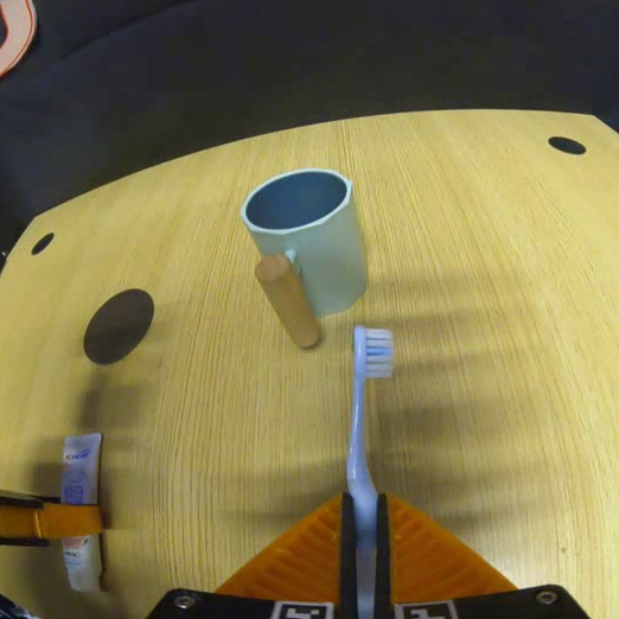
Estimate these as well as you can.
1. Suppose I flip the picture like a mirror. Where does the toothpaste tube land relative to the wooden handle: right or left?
right
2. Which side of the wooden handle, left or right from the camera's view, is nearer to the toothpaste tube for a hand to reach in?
left
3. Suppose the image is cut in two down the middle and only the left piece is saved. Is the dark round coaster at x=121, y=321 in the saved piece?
yes
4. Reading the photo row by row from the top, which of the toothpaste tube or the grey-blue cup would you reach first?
the grey-blue cup
